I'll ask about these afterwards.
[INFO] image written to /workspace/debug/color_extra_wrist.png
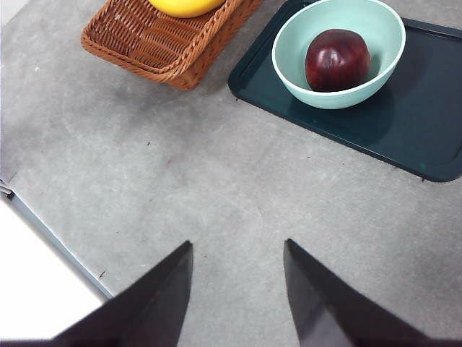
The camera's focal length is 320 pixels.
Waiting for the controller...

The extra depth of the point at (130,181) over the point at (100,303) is 5 centimetres.
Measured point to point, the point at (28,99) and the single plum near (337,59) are 48 centimetres apart.
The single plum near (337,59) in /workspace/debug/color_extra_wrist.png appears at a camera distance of 30 centimetres.
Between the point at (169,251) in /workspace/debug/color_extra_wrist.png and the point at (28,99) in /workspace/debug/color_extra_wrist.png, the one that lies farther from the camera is the point at (28,99) in /workspace/debug/color_extra_wrist.png.
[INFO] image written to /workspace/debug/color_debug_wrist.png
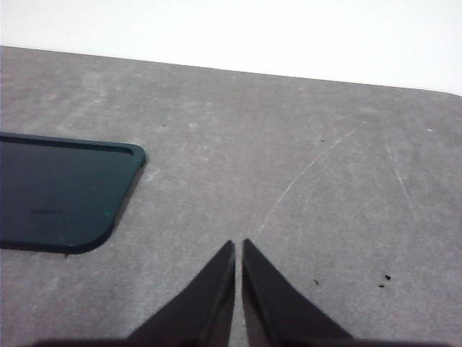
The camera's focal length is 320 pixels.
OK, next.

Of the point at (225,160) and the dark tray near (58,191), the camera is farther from the point at (225,160).
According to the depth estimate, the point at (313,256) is 28 centimetres from the camera.
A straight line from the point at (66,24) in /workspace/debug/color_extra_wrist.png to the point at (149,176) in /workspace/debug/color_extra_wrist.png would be 39 centimetres long.
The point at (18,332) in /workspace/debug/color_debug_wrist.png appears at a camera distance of 20 centimetres.
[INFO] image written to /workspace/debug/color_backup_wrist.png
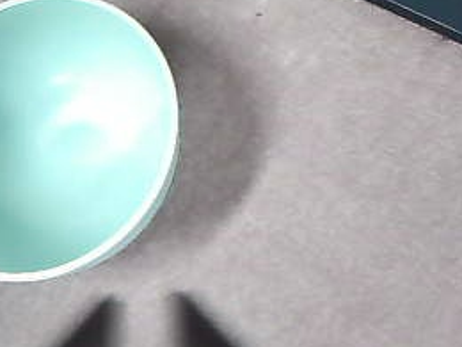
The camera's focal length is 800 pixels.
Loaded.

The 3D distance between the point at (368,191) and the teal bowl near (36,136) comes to 15 centimetres.
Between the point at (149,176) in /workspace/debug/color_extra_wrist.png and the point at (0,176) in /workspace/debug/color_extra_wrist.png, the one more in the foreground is the point at (149,176) in /workspace/debug/color_extra_wrist.png.
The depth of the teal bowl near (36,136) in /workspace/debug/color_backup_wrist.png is 36 centimetres.
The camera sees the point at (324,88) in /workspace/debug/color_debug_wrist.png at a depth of 65 centimetres.
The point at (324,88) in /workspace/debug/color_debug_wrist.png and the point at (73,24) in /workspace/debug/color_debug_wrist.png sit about 50 centimetres from each other.
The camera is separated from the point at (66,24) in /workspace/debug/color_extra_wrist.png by 58 centimetres.
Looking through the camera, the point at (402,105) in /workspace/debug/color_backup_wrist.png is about 35 centimetres away.
